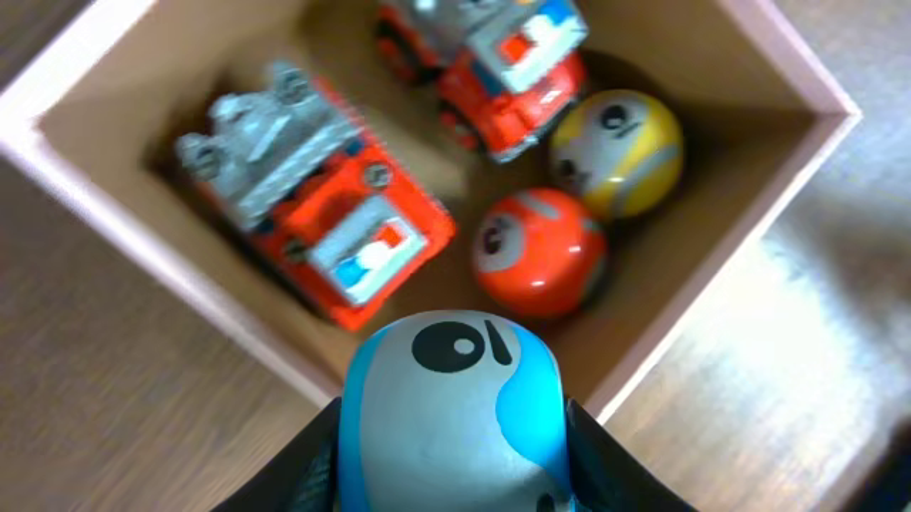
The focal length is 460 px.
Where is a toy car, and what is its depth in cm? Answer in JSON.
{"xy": [292, 168], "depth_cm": 16.2}
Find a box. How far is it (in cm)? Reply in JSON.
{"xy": [144, 59], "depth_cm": 14.0}
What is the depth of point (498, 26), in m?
0.168
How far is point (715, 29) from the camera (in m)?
0.167
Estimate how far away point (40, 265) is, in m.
0.214
